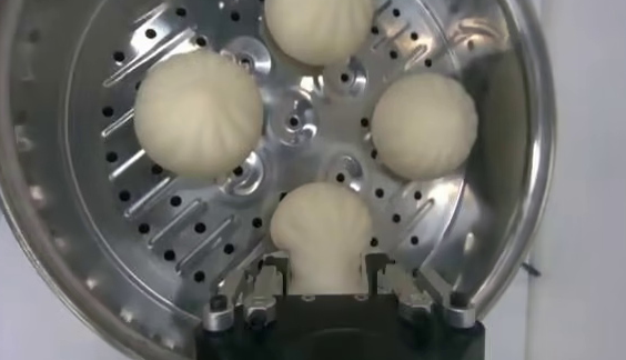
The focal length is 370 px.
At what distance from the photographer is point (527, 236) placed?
0.22 meters

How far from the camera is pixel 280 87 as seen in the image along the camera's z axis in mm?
255

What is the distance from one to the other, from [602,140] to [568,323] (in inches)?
8.73

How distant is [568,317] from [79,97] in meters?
0.54

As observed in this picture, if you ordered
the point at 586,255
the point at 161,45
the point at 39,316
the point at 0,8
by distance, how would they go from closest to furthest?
the point at 0,8
the point at 161,45
the point at 39,316
the point at 586,255

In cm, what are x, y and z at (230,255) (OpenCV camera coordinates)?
(-5.5, 5.0, 24.4)

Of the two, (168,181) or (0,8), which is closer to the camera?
(0,8)

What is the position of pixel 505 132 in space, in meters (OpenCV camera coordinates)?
(0.127, -0.031, 0.241)

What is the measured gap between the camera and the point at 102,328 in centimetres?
15.9

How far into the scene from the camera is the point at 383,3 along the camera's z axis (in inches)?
10.64

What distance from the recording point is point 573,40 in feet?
1.59

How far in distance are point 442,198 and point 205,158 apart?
166 millimetres

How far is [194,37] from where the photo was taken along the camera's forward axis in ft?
0.80

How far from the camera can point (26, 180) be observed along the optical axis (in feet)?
0.53

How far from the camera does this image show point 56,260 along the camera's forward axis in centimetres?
15.4

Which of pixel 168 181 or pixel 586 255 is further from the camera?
pixel 586 255

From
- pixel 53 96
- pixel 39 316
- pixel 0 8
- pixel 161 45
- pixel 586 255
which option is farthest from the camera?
pixel 586 255

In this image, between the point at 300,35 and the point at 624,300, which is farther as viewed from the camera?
the point at 624,300

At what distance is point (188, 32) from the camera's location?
24.2 centimetres

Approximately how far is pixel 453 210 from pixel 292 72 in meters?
0.15

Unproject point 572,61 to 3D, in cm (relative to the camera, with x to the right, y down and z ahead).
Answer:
(34.4, -15.7, 48.2)

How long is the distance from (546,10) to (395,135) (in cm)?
42.6

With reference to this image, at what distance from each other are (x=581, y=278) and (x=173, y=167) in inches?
18.42
